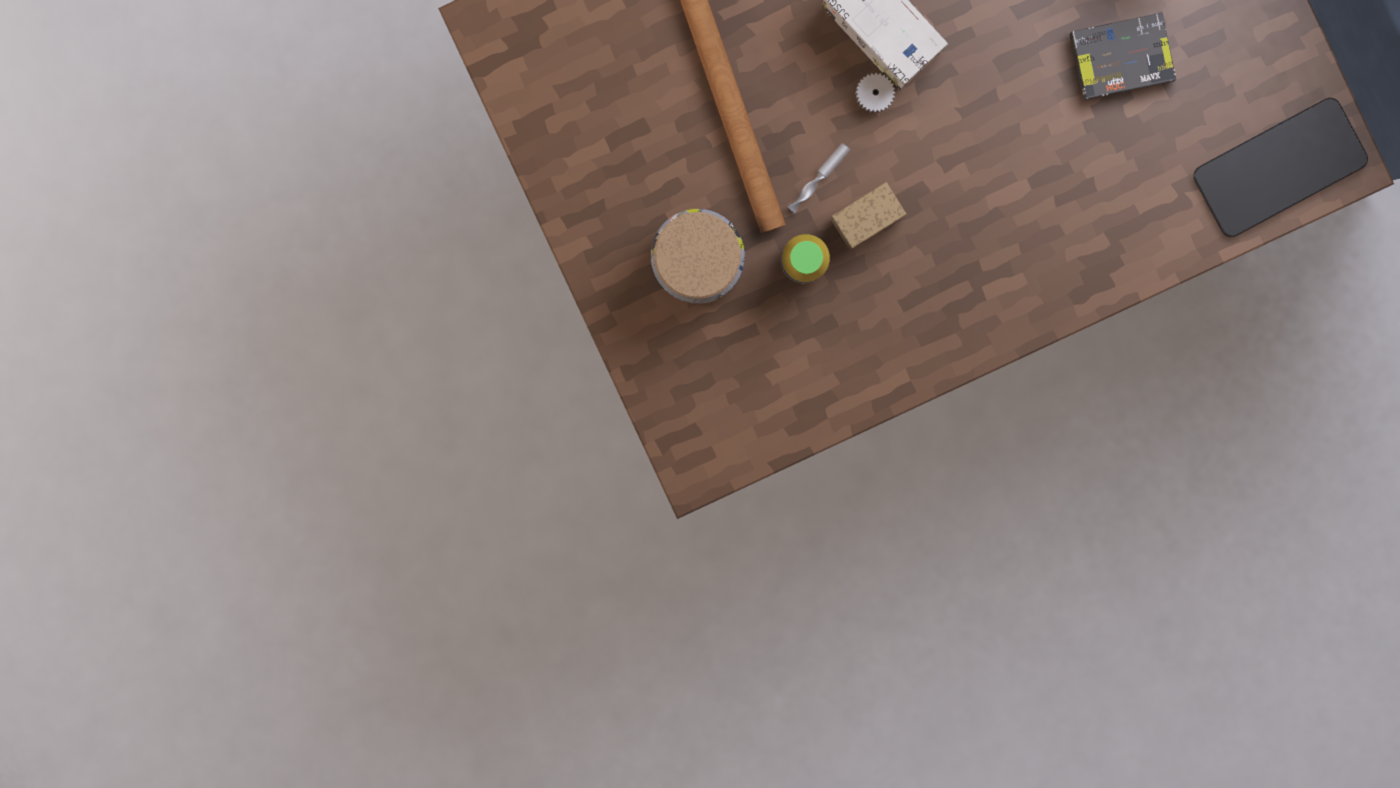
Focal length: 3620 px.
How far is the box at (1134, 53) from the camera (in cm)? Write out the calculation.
Real span ≈ 9.0 cm
Edge pixels: (1076, 66), (1169, 46)
Span in the image = √((1169 − 1076)² + (66 − 46)²) = 95 px
Depth = focal length × real span / span in the image = 3620 × 9.0 / 95 = 342.9 cm
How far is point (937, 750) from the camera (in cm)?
411.0
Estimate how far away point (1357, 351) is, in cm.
410.2
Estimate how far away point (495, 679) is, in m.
4.112
